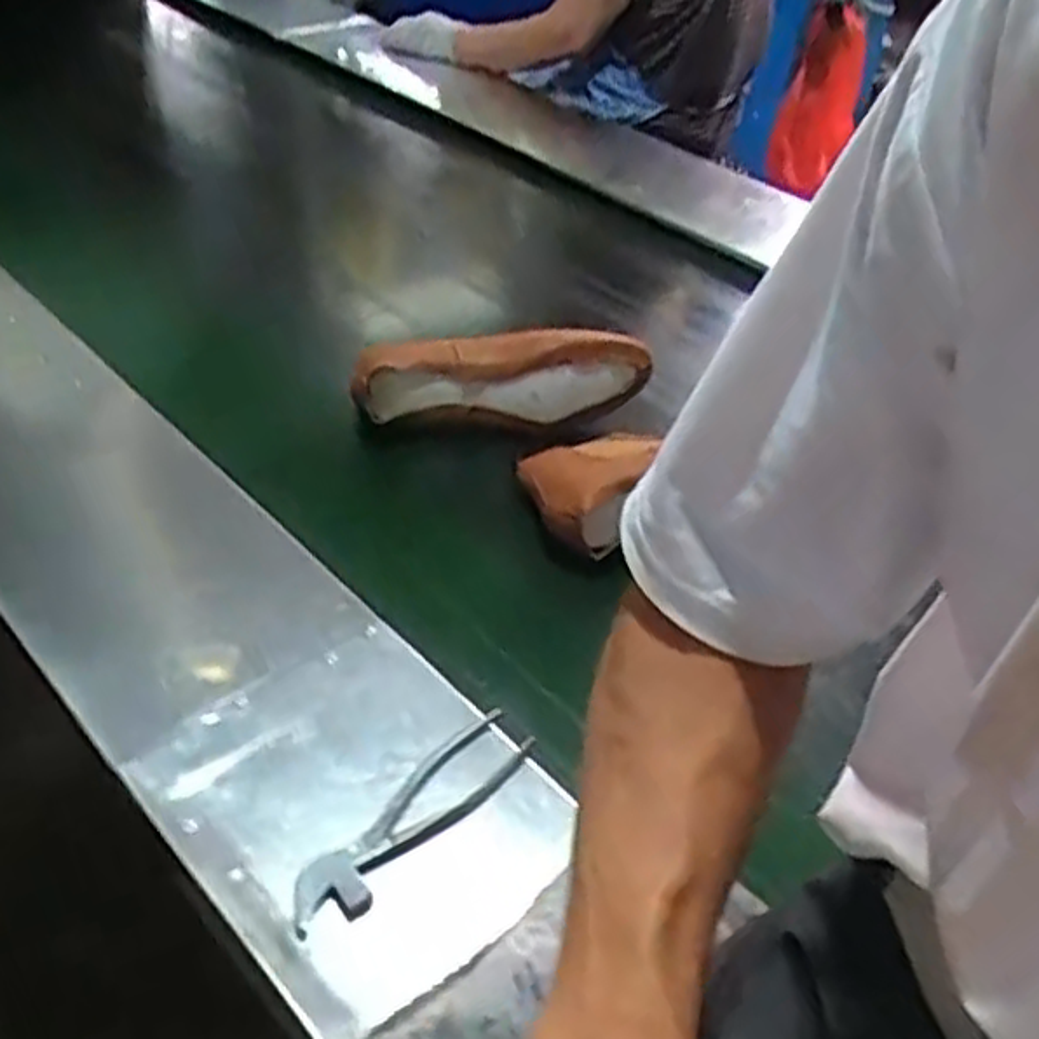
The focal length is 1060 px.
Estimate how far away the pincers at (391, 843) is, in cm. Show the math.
Opposite edges: (301, 939), (530, 736)
Actual size ≈ 20.1 cm
Size in the image = √((530 − 301)² + (939 − 736)²) = 306 px
Depth = focal length × actual size ÷ size in the image = 1060 × 20.1 ÷ 306 = 69.6 cm
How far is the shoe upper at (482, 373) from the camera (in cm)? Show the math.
Opposite edges: (352, 379), (649, 379)
Actual size ≈ 30.0 cm
Size in the image = 649 − 352 = 297 px
Depth = focal length × actual size ÷ size in the image = 1060 × 30.0 ÷ 297 = 107.1 cm
